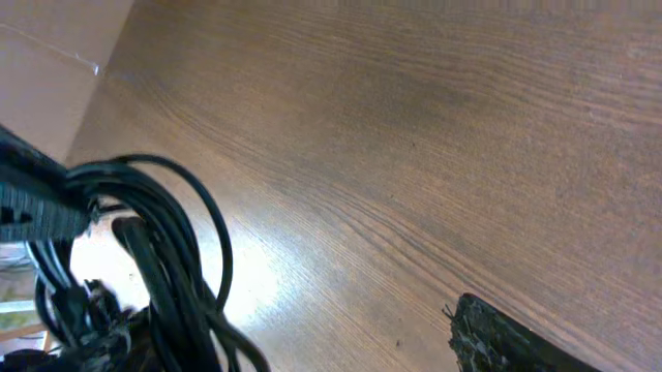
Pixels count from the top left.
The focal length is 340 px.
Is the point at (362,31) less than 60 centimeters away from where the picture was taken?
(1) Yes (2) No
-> 1
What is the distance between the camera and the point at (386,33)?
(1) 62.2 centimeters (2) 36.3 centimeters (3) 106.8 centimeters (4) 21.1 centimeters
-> 2
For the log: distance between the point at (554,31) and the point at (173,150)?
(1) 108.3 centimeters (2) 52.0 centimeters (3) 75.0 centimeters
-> 2
